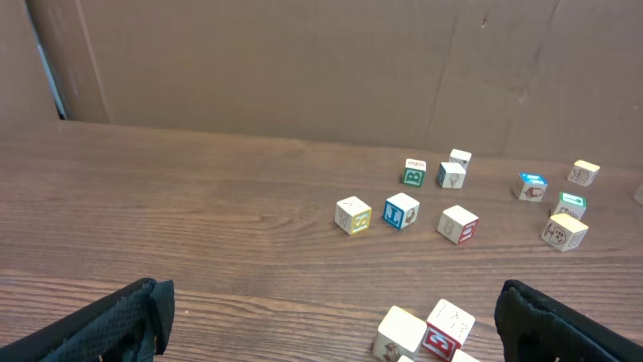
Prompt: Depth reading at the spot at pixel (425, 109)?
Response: The range from the camera to the spot at pixel (425, 109) is 0.584 metres.

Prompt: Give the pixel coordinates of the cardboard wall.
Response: (300, 60)

